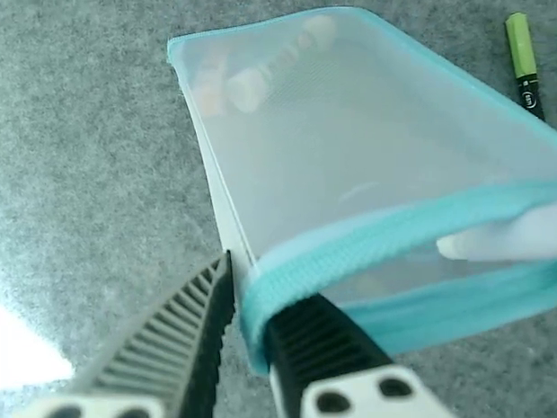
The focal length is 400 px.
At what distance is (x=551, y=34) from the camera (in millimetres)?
250

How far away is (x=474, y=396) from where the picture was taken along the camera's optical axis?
25.2 centimetres

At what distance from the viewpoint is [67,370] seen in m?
0.25

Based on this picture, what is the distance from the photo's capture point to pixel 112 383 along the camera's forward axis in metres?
0.08

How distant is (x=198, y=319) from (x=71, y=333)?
0.639ft

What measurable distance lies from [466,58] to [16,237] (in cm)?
30.0

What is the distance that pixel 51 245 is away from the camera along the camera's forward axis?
0.832ft

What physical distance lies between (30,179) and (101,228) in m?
0.05

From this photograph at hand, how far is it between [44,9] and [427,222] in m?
0.27

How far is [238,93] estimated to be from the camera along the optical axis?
233mm

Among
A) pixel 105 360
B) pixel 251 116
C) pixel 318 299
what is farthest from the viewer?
pixel 251 116

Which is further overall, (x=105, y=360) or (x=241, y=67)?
(x=241, y=67)

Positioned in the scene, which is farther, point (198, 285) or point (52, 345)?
point (52, 345)

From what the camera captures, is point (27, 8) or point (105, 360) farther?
point (27, 8)

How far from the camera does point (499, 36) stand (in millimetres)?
251

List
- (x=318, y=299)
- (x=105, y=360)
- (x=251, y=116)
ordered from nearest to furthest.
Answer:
1. (x=105, y=360)
2. (x=318, y=299)
3. (x=251, y=116)

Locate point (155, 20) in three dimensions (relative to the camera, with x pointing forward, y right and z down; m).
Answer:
(0.255, -0.076, -0.117)

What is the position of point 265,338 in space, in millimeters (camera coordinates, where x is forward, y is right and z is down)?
(103, -3, 33)

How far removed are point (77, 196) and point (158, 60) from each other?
0.322 ft

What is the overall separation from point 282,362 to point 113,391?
3.4 centimetres

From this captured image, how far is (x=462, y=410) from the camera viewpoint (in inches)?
9.91

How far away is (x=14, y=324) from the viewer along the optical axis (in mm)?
253

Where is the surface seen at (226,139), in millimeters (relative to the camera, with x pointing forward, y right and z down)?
(211, -27, -36)
